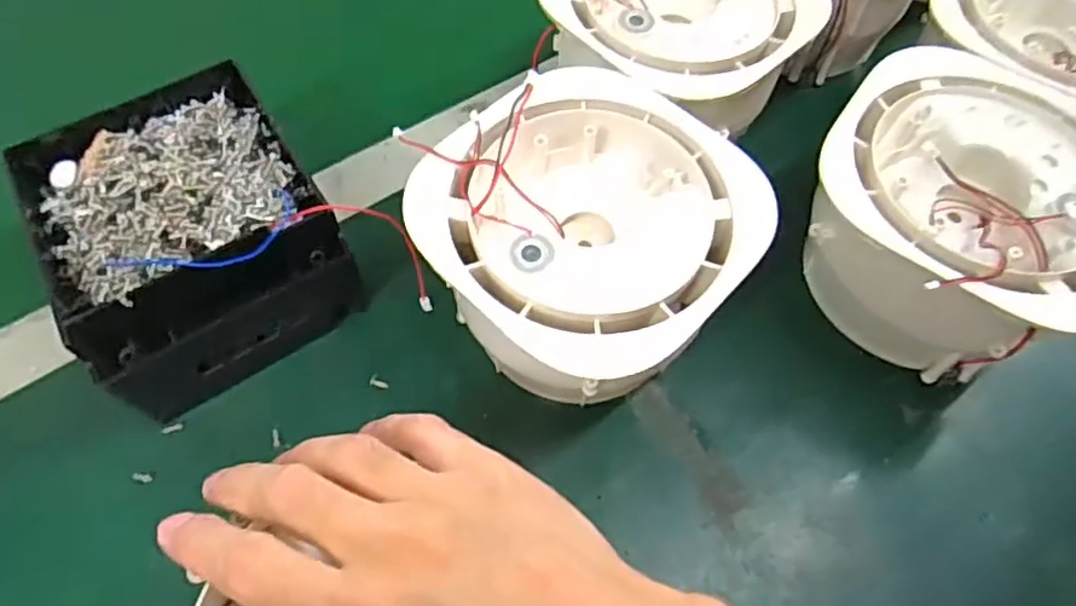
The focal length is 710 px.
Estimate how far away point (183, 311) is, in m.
0.33
